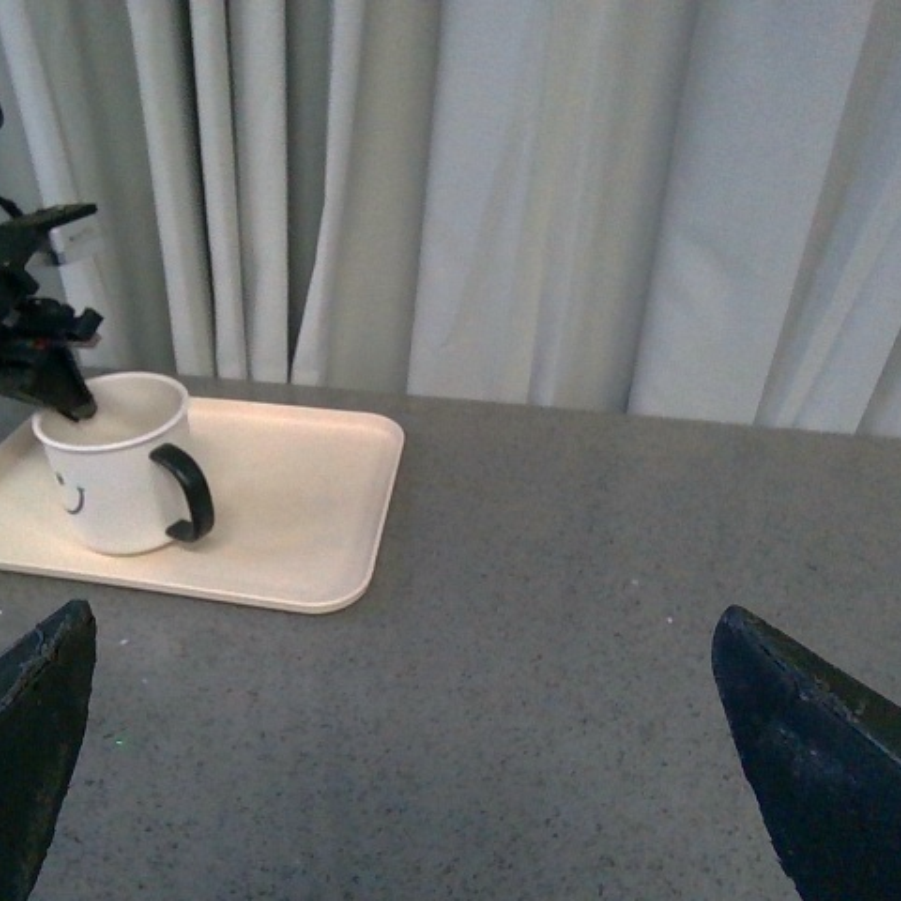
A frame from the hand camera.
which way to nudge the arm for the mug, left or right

left

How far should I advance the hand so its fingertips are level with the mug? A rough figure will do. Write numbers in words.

twenty-nine centimetres

